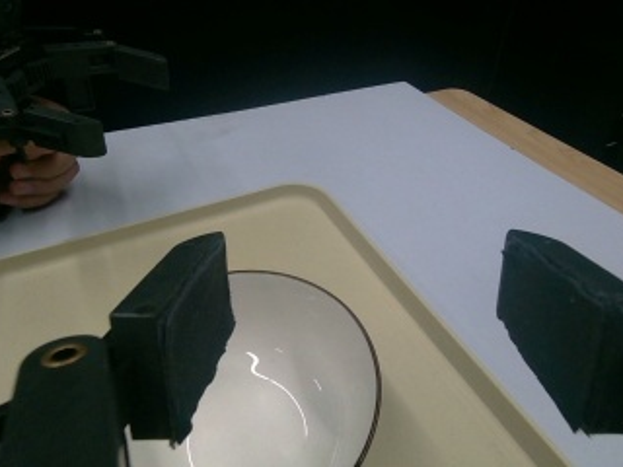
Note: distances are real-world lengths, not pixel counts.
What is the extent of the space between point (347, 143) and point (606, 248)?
0.251m

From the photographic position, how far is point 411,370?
9.32 inches

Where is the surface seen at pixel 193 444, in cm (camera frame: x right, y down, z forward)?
(-5.5, 9.9, 19.9)

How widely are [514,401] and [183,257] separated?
0.643 ft

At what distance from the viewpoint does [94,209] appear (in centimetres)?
34.8

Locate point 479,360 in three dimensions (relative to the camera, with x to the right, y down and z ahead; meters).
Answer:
(0.092, 0.070, 0.227)

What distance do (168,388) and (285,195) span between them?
0.974 feet

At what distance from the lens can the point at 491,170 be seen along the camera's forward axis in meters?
0.404

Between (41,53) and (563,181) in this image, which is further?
(563,181)

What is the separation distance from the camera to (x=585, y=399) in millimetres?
68

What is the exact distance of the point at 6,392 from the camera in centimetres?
22.6

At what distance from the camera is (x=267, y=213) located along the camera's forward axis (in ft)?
1.138

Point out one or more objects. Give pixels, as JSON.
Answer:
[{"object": "bowl", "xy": [296, 388]}]

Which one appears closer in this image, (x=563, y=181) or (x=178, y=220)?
(x=178, y=220)

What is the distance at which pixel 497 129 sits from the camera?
1.680 feet

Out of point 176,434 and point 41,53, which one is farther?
point 41,53

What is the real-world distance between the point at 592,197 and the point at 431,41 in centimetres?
85.4

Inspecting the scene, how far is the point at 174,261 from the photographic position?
8.4cm
